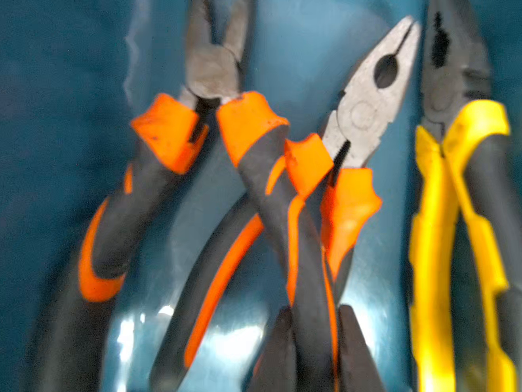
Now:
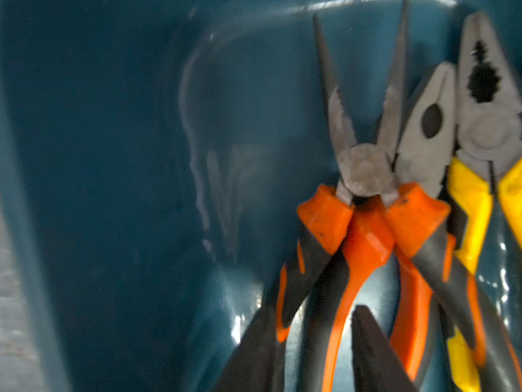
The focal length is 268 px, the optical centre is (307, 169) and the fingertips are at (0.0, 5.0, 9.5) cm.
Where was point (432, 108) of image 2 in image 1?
[390, 61]
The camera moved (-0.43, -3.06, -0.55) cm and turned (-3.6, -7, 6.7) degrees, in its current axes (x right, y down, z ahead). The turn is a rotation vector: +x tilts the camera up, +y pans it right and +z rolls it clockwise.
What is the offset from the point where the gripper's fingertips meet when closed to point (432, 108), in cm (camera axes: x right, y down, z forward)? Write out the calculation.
Same point in image 1: (390, 61)
Lens distortion: small
Without the rotation = (390, 61) rotated by (3.6, 7, -6.7) degrees = (415, 24)
Disparity in y = 24 - 108 = -84 px
Pixels from centre = 24 - 169 = -145 px
Depth = (focal length · move down - pixels from centre · move ahead) / disparity = (268 · (-3.06) - (-145) · (-0.55)) / (-84) = (-820.08 - 79.75) / (-84) = -899.83 / (-84) = 10.7 cm
Right of the camera = (x - centre x) · depth / focal length = (432 - 307) · 10.7 / 268 = 5.0 cm
Down from the camera = (y - centre y) · depth / focal length = (108 - 169) · 10.7 / 268 = -2.4 cm
From the fingertips = (right, down, depth) - fingertips = (5.0, -2.4, 10.7) - (0.0, 5.0, 9.5) = (5.0, -7.4, 1.2) cm
Is that point where the fingertips would close? no
